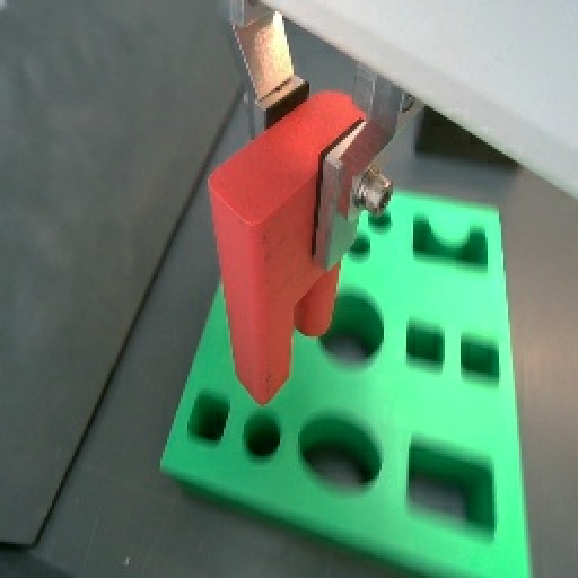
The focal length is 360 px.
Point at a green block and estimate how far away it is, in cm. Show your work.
Pixel: (409, 389)
Endpoints: (179, 408), (514, 380)
Span in pixels = √((514 − 179)² + (408 − 380)²) = 336 px
Actual span ≈ 24.1 cm
Depth = focal length × actual span ÷ span in pixels = 360 × 24.1 ÷ 336 = 25.8 cm
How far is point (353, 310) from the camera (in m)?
0.306
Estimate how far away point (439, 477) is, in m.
0.261
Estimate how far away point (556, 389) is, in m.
0.295
